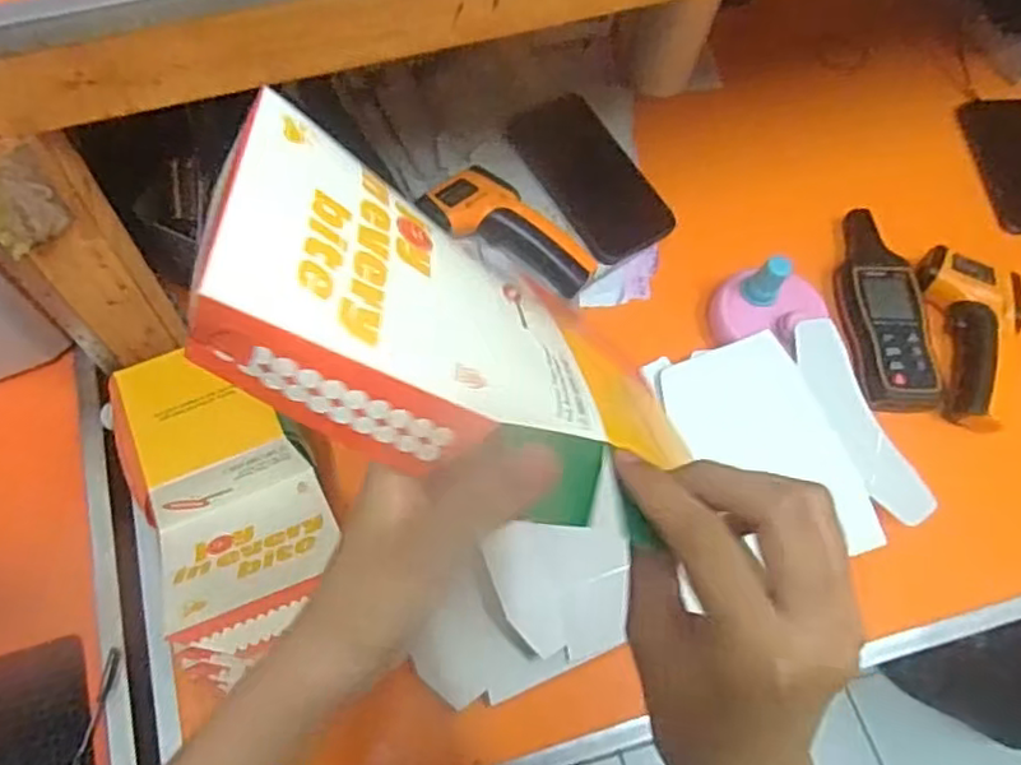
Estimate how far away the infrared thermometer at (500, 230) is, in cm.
65.5
